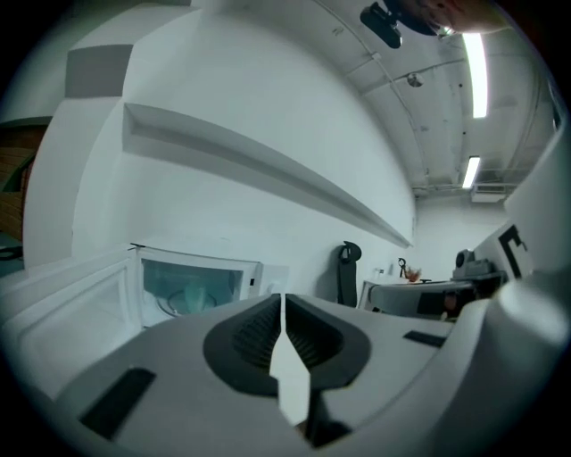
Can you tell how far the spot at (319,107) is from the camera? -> Around 0.694 m.
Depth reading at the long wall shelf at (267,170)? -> I'd say 0.696 m.
